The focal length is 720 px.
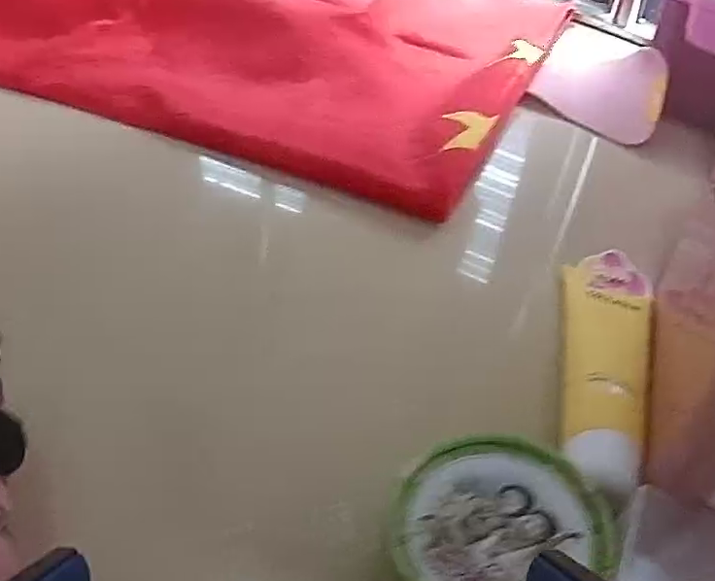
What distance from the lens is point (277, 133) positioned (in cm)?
44.4

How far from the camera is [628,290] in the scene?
370 mm

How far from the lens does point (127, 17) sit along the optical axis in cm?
55.4

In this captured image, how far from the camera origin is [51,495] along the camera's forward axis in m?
0.259

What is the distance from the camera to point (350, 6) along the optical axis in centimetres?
56.9

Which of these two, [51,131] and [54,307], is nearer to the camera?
[54,307]

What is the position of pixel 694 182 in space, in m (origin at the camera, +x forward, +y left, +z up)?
(0.484, -0.245, 0.084)

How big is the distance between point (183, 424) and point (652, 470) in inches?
7.50

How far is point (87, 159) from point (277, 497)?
261mm

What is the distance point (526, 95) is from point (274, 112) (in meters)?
0.201

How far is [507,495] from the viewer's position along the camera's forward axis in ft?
0.784

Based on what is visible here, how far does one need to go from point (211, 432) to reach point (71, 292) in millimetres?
112

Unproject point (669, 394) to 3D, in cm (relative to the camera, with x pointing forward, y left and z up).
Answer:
(27.7, -12.9, -4.0)

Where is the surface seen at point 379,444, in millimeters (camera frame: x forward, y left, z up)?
(295, -9, -64)

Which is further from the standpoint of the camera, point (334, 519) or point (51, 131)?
point (51, 131)

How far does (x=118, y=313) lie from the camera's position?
33.3 cm

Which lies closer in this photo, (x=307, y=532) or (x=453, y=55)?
(x=307, y=532)

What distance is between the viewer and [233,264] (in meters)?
0.364

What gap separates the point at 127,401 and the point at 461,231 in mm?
207

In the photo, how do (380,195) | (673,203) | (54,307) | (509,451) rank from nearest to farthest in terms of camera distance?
1. (509,451)
2. (54,307)
3. (380,195)
4. (673,203)

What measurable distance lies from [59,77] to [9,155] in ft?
0.322

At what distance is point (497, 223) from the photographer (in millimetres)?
413

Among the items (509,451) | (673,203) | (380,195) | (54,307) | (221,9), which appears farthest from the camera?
(221,9)
